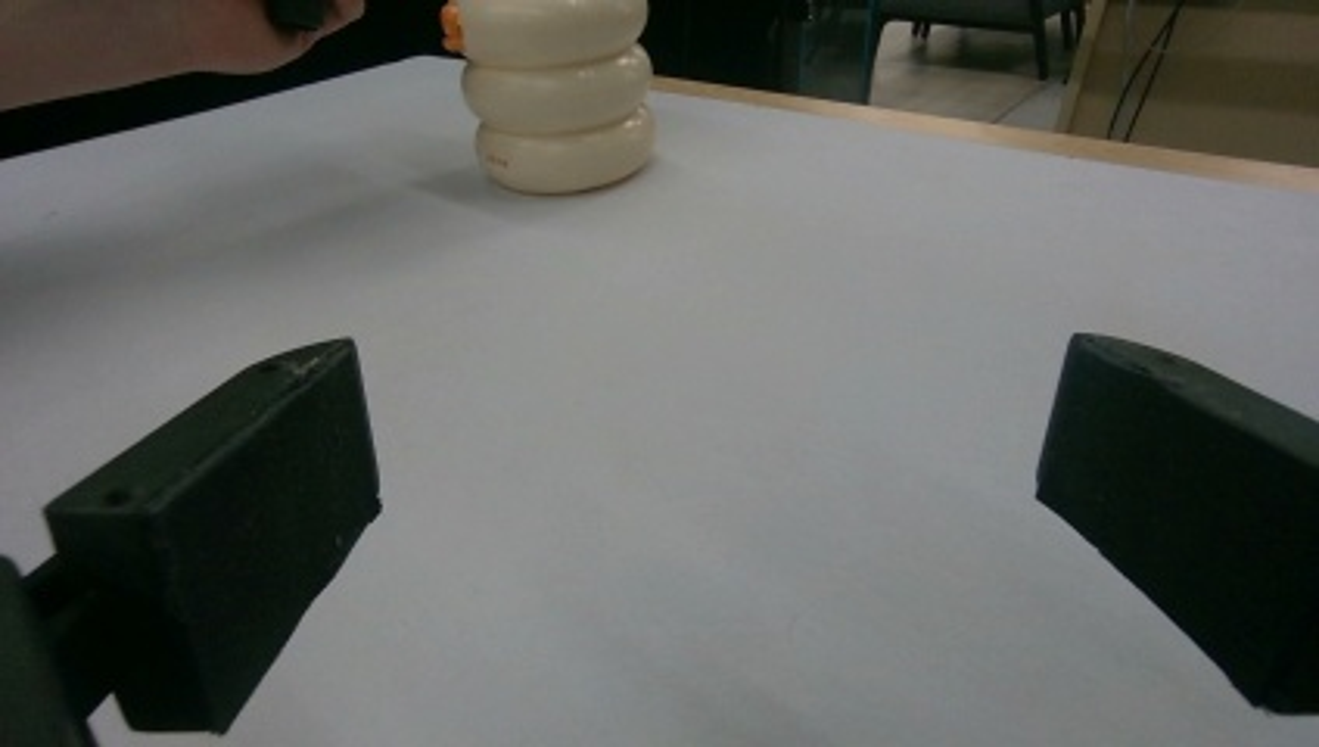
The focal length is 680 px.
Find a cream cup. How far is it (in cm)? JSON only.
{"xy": [561, 98], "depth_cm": 33.3}
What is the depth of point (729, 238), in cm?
31.6
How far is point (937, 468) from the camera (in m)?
0.191
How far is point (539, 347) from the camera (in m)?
0.254
